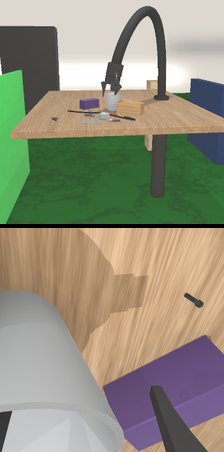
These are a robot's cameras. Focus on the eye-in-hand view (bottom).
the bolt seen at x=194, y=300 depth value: 15.8 centimetres
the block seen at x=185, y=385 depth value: 17.0 centimetres
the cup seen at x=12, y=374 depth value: 6.3 centimetres
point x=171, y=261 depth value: 13.6 centimetres
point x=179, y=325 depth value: 17.4 centimetres
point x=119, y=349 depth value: 17.2 centimetres
